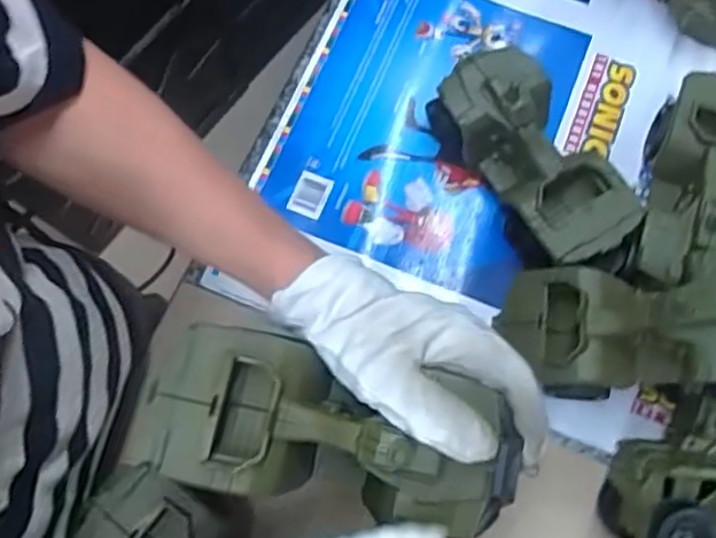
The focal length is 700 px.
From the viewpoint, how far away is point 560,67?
1.930 ft

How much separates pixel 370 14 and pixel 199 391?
0.386 m

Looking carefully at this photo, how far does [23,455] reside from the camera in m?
0.363

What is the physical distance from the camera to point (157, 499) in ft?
1.466

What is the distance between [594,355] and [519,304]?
61 millimetres

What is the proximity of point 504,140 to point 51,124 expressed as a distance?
31.1 cm

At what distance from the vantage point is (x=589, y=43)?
584 millimetres

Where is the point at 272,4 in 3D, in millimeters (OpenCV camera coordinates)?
(-150, -471, 1219)

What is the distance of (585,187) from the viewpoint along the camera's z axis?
494mm

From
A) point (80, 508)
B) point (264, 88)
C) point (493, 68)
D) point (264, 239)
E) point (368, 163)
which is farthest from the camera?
point (264, 88)

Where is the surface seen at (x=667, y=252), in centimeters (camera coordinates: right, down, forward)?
(21.3, -1.2, 47.3)

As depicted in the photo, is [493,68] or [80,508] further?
[493,68]

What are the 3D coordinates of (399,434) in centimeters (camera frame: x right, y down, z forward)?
(2.1, 7.8, 34.1)

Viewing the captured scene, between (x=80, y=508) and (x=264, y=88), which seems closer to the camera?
(x=80, y=508)

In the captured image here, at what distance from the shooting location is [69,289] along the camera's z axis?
0.420 meters

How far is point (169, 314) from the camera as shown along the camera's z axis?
0.547m

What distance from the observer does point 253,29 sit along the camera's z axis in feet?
3.977

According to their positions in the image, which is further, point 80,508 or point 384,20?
point 384,20

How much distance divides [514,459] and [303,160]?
30.8 centimetres

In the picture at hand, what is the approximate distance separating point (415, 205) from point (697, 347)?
237 millimetres

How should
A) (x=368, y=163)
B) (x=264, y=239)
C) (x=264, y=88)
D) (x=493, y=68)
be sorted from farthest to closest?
(x=264, y=88)
(x=368, y=163)
(x=493, y=68)
(x=264, y=239)

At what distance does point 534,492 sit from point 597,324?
13.7 centimetres

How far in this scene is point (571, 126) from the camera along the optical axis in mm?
573
